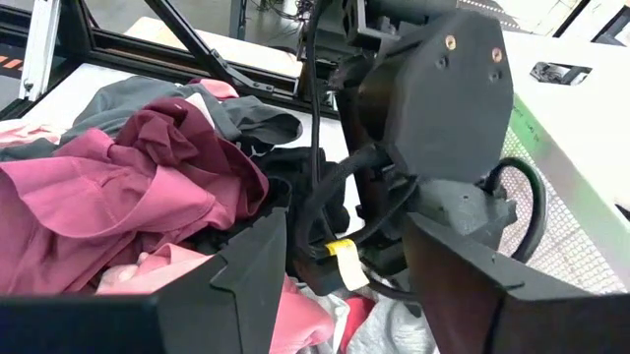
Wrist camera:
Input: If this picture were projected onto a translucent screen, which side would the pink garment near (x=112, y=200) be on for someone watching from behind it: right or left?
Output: right
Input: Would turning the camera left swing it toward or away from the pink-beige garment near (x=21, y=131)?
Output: toward
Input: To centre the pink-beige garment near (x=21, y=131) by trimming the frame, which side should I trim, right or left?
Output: right
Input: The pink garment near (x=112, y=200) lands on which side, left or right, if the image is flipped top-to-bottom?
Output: left
